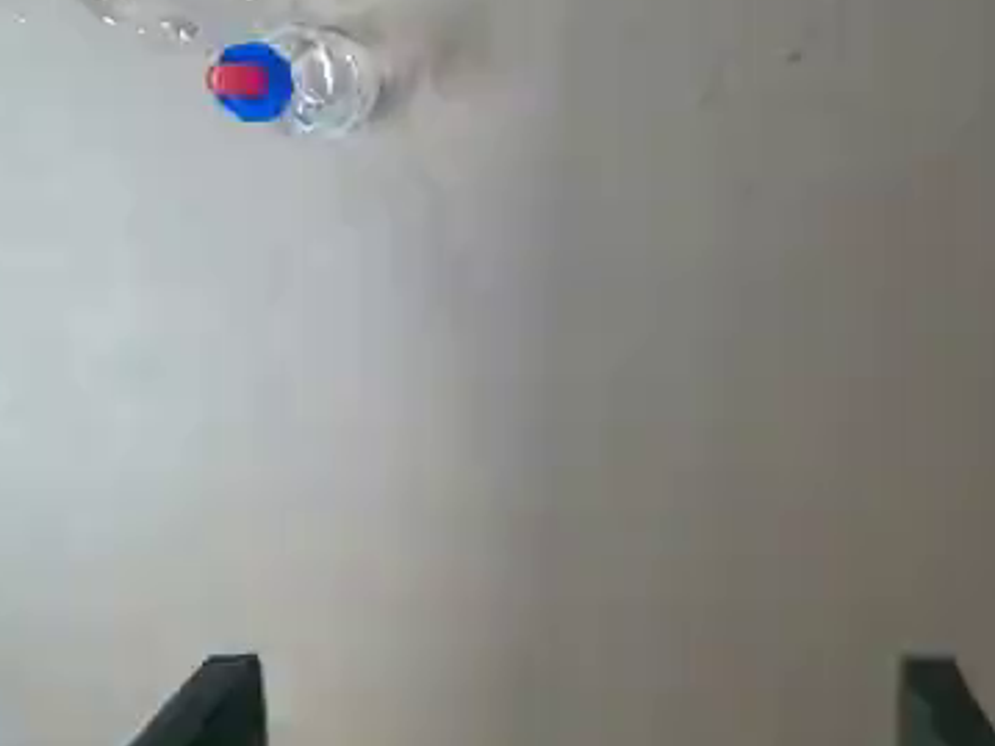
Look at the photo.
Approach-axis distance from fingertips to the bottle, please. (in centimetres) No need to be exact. 38
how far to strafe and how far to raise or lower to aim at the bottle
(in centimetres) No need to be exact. 16 to the left, then 12 up
